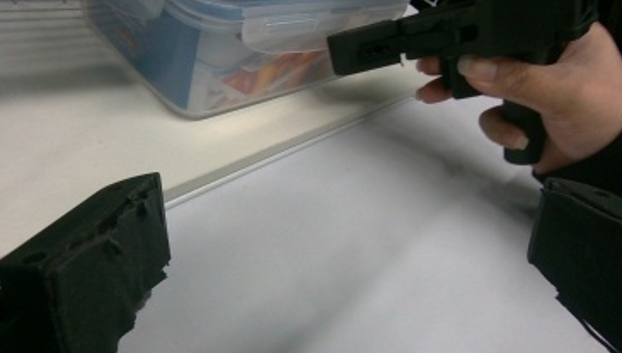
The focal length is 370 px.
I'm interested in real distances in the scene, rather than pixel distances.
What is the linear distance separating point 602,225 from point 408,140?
225mm

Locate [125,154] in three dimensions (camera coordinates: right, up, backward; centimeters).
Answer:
(-8.5, 1.0, -16.9)

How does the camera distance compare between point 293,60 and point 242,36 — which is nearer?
point 242,36

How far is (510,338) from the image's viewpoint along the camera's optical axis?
193 mm

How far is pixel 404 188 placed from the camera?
247 millimetres

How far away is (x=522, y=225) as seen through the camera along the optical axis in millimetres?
266

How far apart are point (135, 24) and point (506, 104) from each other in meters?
0.222

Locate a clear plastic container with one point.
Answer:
(234, 40)

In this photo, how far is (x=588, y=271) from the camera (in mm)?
72

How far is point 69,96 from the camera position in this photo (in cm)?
18.0

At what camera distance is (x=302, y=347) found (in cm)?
15.2

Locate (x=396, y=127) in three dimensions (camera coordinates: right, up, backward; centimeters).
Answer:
(6.8, 4.0, -29.7)

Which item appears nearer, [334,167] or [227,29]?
[227,29]

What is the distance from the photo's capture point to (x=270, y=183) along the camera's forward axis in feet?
0.682

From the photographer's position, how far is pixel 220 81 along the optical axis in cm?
19.0

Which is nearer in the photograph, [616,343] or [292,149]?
[616,343]

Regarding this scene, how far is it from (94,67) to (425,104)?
0.264 metres

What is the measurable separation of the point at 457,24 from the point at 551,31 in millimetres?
44
